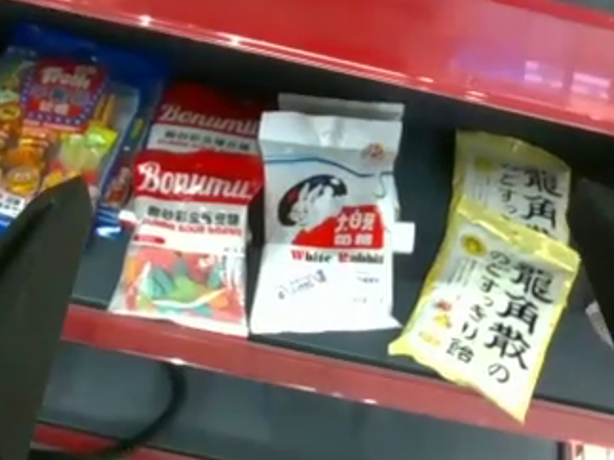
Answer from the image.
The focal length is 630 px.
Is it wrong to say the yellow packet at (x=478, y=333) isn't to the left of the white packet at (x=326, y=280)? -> no
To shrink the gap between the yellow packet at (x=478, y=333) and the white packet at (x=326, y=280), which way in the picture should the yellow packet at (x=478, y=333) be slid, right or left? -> left
